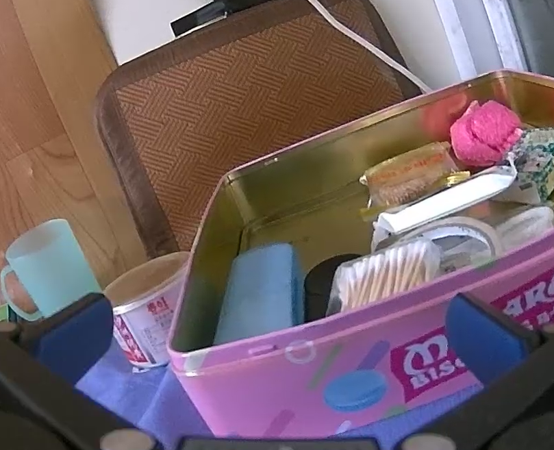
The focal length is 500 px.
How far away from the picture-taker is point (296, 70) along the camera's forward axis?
0.579 m

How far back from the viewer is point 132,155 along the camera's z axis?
1.856 feet

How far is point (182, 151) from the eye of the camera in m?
0.572

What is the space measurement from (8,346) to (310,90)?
0.546 metres

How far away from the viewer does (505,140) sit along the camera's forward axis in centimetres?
41.2

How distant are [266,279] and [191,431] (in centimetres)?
11.1

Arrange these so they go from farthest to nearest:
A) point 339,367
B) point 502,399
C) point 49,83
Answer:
point 49,83
point 339,367
point 502,399

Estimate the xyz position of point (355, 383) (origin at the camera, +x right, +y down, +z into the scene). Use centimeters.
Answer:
(3.5, 7.2, 22.2)

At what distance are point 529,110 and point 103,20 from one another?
484 mm

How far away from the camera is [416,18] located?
63.3 centimetres

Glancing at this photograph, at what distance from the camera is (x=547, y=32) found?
1.721ft

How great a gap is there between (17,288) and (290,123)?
1.211 feet

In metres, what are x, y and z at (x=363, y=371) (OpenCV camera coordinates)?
(0.038, 0.066, 0.219)

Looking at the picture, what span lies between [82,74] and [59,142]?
0.087 metres

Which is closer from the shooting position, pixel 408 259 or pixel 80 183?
pixel 408 259

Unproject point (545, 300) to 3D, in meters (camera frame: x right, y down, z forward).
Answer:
(0.121, 0.037, 0.206)

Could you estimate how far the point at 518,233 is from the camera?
0.288 metres

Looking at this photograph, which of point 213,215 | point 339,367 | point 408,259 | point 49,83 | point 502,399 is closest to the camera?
point 502,399

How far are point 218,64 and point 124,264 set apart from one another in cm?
27.0

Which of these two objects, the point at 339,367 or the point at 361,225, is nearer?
the point at 339,367

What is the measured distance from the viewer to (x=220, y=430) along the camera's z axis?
239mm

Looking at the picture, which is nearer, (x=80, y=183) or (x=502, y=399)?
(x=502, y=399)

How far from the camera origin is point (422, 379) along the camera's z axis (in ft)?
0.728
